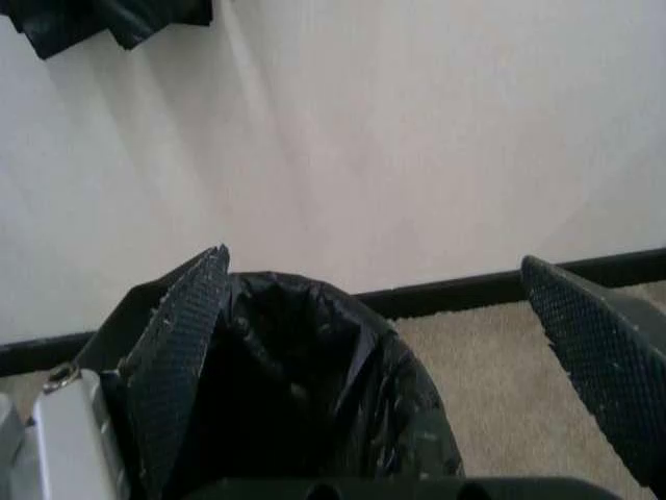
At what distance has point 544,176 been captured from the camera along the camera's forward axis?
48.7 cm

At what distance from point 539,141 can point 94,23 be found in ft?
1.818

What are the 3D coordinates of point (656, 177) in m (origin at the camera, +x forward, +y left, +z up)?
(0.496, -0.493, 0.085)

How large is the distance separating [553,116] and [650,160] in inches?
6.94

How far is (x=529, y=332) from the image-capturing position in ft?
1.771

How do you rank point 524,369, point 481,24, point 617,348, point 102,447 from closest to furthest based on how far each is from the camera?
point 102,447 < point 617,348 < point 481,24 < point 524,369

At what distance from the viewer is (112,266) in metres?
0.523

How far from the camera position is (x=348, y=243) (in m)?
0.526

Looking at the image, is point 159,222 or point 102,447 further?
point 159,222

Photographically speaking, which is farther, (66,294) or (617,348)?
(66,294)

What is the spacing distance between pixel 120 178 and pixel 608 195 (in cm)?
71.7

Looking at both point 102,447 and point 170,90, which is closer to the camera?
point 102,447

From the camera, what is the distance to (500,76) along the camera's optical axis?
0.421 meters

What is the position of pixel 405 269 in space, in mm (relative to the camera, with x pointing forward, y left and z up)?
(556, -129, -20)

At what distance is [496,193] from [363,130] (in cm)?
21.8

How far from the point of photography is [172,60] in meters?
0.396

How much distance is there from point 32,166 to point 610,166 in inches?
31.76

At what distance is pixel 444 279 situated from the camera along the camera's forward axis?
57.0 cm

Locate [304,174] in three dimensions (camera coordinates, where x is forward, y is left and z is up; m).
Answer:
(0.471, 0.032, 0.082)

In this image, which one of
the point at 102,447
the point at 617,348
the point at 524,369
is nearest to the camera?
the point at 102,447

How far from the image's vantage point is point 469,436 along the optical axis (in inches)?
17.98

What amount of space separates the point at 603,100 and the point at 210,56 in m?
0.507

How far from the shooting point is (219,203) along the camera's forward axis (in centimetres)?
48.4
